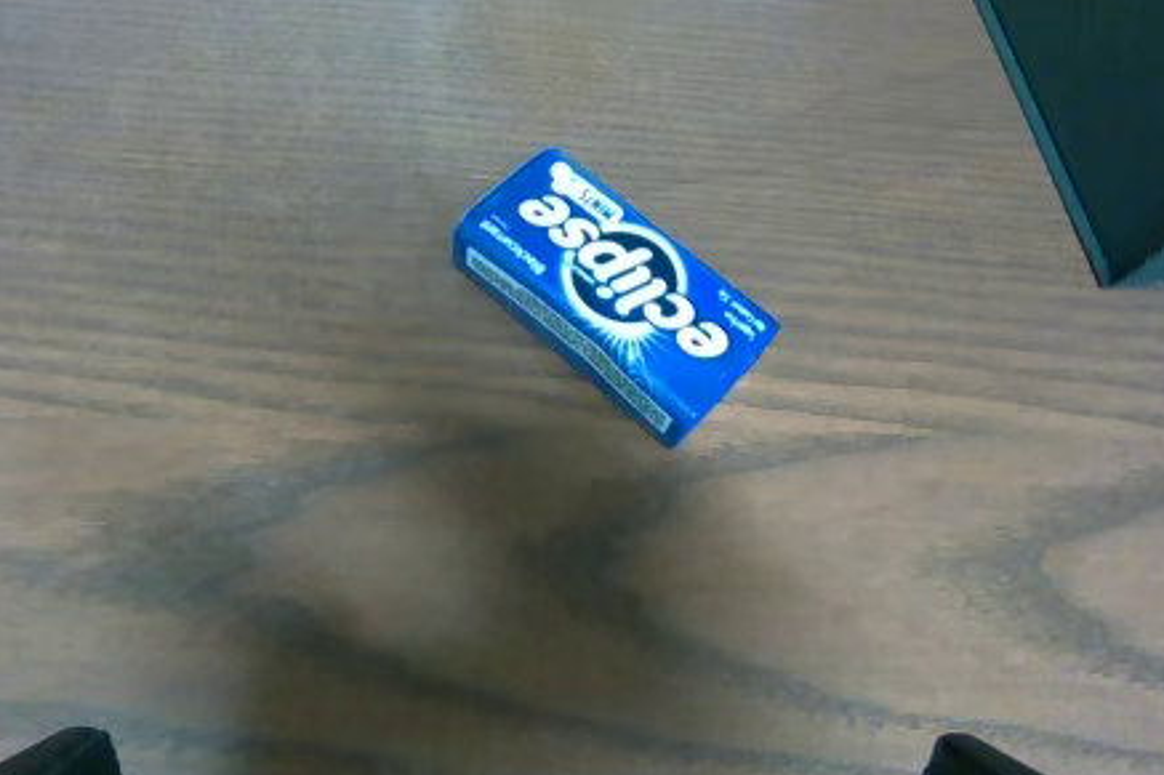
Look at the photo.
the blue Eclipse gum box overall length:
0.077m
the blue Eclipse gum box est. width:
0.039m
